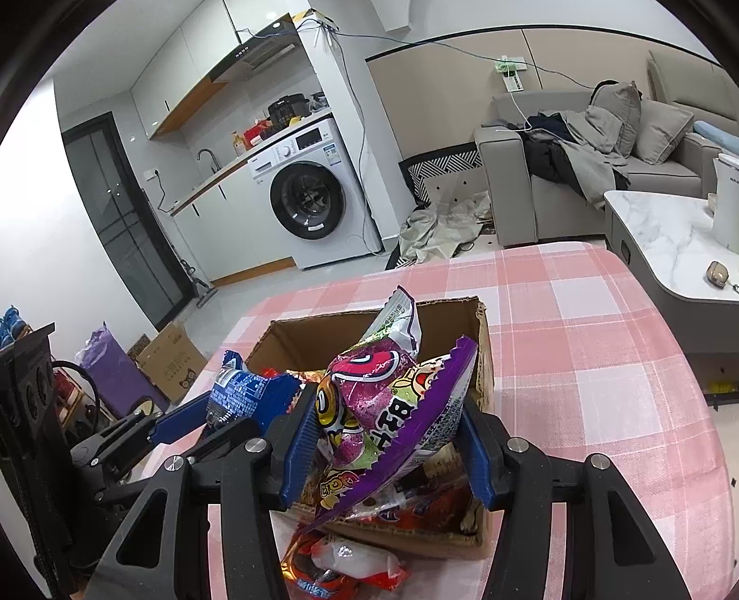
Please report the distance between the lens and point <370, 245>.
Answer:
roughly 173.9cm
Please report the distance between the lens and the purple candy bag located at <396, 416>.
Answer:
roughly 8.7cm
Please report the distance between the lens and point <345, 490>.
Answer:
roughly 8.6cm
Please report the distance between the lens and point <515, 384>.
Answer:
roughly 23.4cm
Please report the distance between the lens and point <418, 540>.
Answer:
roughly 8.7cm
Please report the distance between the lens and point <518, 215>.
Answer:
roughly 114.3cm
